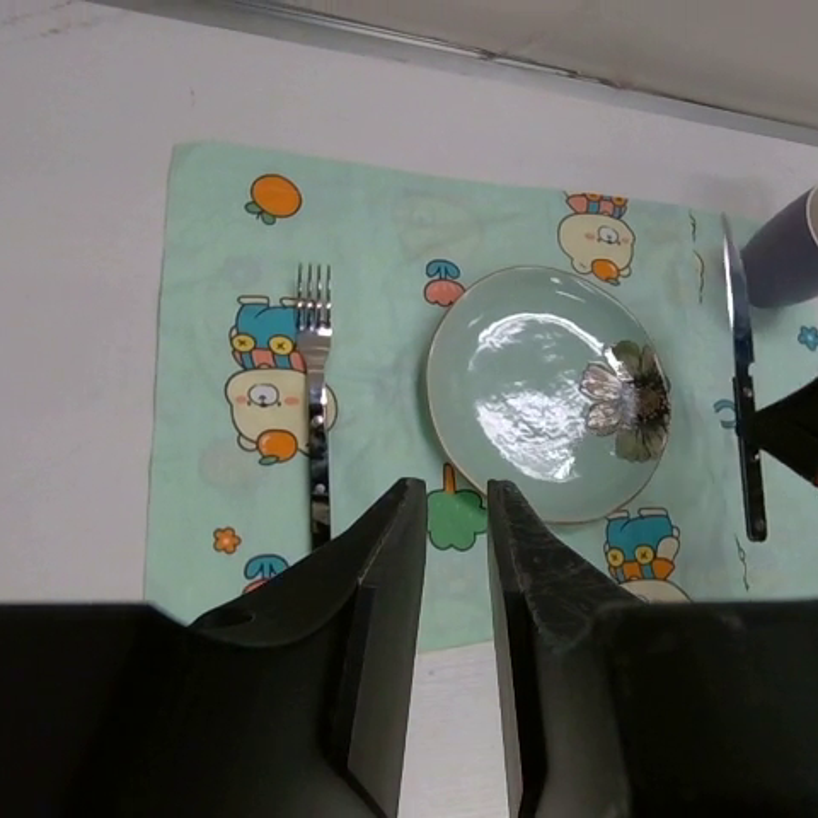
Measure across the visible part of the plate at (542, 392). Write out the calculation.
Real span ≈ 19.9 cm
Opposite edges: (433, 337), (666, 448)
Span in pixels = √((666 − 433)² + (448 − 337)²) = 258 px
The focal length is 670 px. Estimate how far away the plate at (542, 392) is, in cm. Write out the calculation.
Depth = focal length × real span / span in pixels = 670 × 19.9 / 258 = 51.7 cm
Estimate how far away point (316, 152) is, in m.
0.507
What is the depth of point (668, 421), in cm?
52.7
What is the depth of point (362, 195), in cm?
51.0
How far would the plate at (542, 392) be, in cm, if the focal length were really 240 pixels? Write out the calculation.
Depth = focal length × real span / span in pixels = 240 × 19.9 / 258 = 18.5 cm
